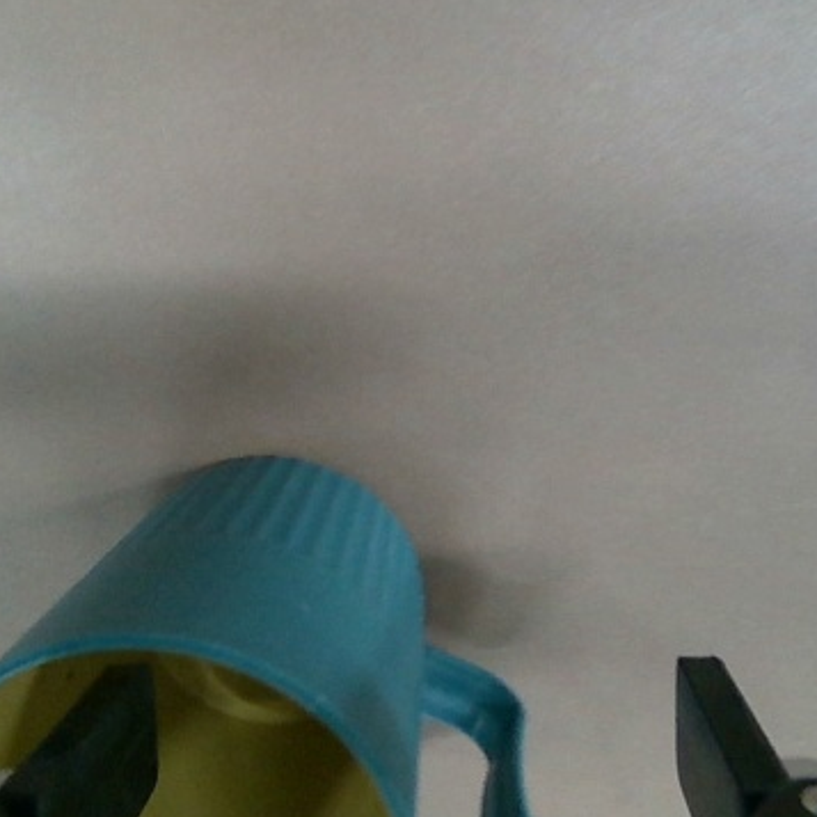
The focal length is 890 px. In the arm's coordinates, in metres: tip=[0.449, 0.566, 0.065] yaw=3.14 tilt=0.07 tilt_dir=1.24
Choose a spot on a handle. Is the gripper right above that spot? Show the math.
Handle: at (502, 760)
Spot straight below the gripper: (416, 673)
Offset right in the picture ≈ 0.016 m
Offset up in the picture ≈ -0.043 m
Picture right, in the arm's axes = (cos(yaw), sin(yaw)) = (cos(3.14), sin(3.14)) = (-1.000, 0.002)
Picture up, in the arm's axes = (-sin(yaw), cos(yaw)) = (-0.002, -1.000)
Move = offset right × picture right + offset up × picture up = 0.016 × (-1.000, 0.002) + (-0.043) × (-0.002, -1.000) = (-0.016, 0.043) m
Target = tip + move = (0.449, 0.566) + (-0.016, 0.043) = (0.433, 0.609) m
Distance to move = √((-0.016)² + 0.043²) = 0.046 m
Lined up (within 0.02 m)? 0.046 ≥ 0.02, so no
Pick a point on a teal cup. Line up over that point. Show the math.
Teal cup: at (278, 600)
Spot straight below the gripper: (416, 673)
Offset right in the picture ≈ -0.024 m
Offset up in the picture ≈ 0.016 m
Picture right, in the arm's axes = (cos(yaw), sin(yaw)) = (cos(3.14), sin(3.14)) = (-1.000, 0.002)
Picture up, in the arm's axes = (-sin(yaw), cos(yaw)) = (-0.002, -1.000)
Move = offset right × picture right + offset up × picture up = -0.024 × (-1.000, 0.002) + 0.016 × (-0.002, -1.000) = (0.024, -0.016) m
Target = tip + move = (0.449, 0.566) + (0.024, -0.016) = (0.473, 0.550) m
Distance to move = √(0.024² + (-0.016)²) = 0.029 m
Lined up to begin with (within 0.02 m)? 0.029 ≥ 0.02, so no
